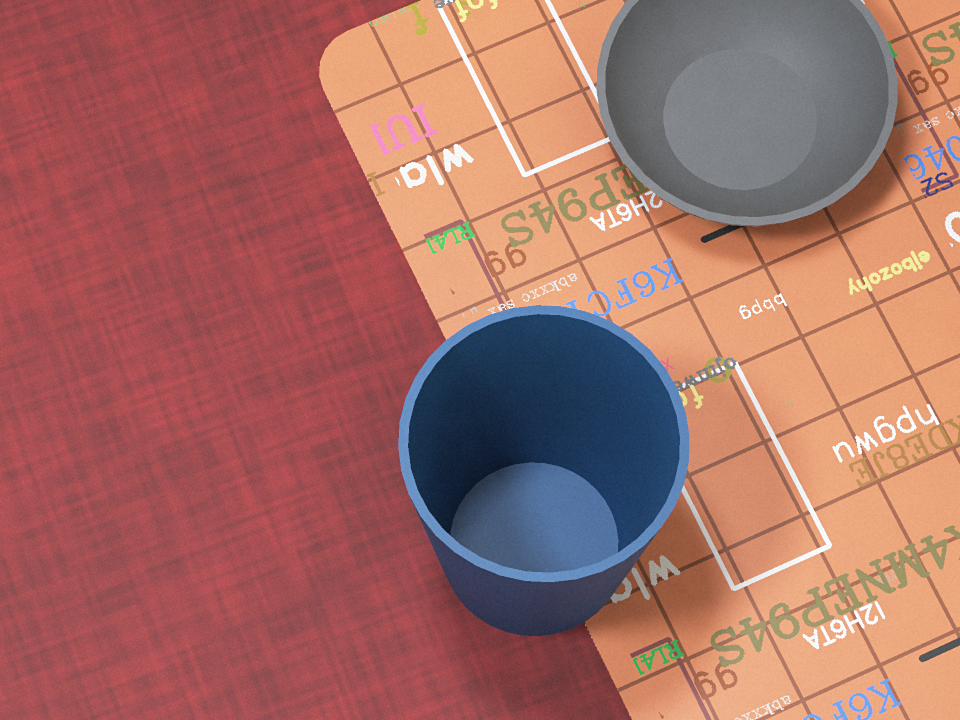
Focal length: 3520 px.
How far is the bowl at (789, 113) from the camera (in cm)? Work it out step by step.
True span ≈ 10.1 cm
Edges: (600, 113), (895, 113)
Apparent span = 895 − 600 = 295 px
Depth = focal length × true span ÷ apparent span = 3520 × 10.1 ÷ 295 = 120.5 cm
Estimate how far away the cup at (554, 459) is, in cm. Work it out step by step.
True span ≈ 8.8 cm
Edges: (421, 520), (681, 403)
Apparent span = √((681 − 421)² + (520 − 403)²) = 285 px
Depth = focal length × true span ÷ apparent span = 3520 × 8.8 ÷ 285 = 108.7 cm
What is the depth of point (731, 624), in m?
1.173
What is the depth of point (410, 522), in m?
1.185
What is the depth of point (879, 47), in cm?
121.0
